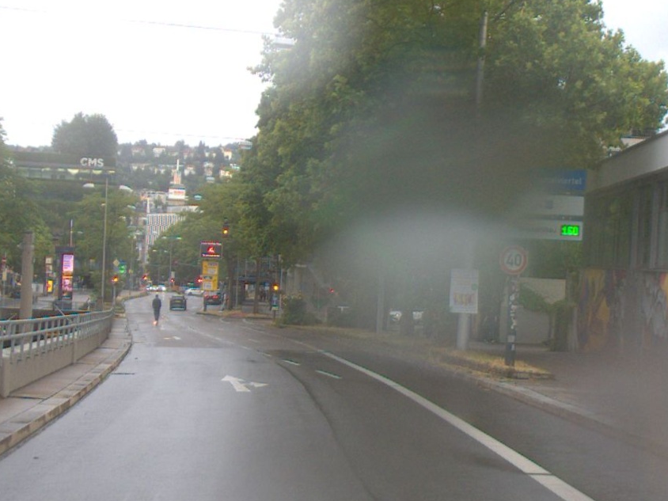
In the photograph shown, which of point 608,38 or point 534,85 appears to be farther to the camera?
point 608,38

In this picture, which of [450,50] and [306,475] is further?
[450,50]

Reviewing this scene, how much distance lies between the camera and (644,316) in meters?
36.5

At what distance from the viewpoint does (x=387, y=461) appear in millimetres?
12523

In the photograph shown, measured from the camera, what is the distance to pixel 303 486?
10.7 m

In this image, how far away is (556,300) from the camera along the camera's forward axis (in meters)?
56.6

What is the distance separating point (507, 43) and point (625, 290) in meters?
9.07

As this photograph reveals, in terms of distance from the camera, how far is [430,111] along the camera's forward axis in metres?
33.4

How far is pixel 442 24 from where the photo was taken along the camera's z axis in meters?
38.7

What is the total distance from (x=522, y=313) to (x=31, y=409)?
5338 centimetres

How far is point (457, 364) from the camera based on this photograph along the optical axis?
31.1 meters

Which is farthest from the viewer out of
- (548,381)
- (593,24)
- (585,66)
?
(593,24)

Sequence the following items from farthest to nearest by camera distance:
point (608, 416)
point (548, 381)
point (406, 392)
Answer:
1. point (548, 381)
2. point (406, 392)
3. point (608, 416)

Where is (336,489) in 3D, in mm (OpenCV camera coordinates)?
(26, 1897, 10598)

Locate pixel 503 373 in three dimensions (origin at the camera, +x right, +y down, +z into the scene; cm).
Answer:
(355, 244, 2673)

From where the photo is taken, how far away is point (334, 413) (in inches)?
701

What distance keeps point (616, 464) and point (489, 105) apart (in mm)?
28502

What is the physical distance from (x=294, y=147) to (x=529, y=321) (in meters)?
30.5

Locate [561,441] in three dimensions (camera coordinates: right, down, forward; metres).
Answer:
(2.66, 2.13, 14.94)

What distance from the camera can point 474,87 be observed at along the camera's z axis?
38.7 metres

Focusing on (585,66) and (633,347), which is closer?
(585,66)

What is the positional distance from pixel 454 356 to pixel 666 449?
18820mm

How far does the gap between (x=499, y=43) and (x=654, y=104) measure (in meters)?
4.64
